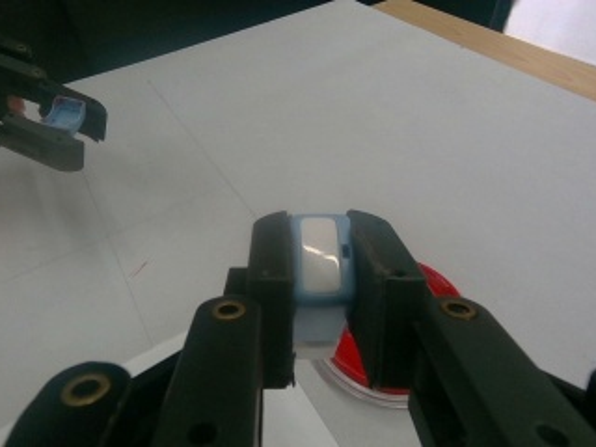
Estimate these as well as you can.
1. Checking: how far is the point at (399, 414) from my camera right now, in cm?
19
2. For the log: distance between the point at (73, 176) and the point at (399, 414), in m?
0.29
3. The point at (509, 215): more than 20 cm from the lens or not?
yep
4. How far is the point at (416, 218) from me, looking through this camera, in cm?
27
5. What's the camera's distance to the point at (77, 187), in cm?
31
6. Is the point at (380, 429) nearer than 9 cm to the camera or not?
nope
